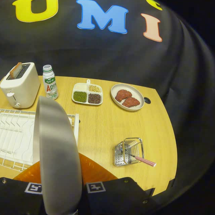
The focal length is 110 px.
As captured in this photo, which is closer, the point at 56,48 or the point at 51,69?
the point at 51,69

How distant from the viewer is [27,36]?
16.21 inches

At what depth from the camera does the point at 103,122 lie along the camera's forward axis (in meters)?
0.492

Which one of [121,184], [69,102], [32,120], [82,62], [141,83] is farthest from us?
[141,83]

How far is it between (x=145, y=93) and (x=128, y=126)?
0.343 metres

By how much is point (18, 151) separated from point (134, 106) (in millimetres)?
599

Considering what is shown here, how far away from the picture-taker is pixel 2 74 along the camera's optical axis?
0.523 m

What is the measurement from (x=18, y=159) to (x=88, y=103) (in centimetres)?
41.2

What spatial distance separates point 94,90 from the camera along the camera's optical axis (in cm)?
60.5

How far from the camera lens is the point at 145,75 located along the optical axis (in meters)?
0.868

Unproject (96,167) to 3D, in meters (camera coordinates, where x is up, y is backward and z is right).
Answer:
(-0.069, -0.098, -0.006)

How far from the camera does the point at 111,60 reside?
74.7 cm

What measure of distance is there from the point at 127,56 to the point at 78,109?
0.581 m

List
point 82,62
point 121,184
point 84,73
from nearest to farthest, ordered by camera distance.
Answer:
1. point 121,184
2. point 82,62
3. point 84,73

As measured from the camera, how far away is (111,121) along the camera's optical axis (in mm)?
510

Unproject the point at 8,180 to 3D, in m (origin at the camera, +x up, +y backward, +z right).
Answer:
(-0.066, -0.040, -0.066)

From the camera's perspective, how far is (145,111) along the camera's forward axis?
61.7cm

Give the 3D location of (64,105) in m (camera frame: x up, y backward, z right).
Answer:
(0.010, -0.495, -0.201)

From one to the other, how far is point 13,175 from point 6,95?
1.240ft

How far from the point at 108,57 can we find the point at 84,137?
0.626m

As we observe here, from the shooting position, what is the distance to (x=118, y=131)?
0.483 m

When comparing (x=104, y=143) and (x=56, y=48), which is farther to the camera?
(x=56, y=48)

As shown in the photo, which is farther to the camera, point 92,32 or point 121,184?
point 92,32
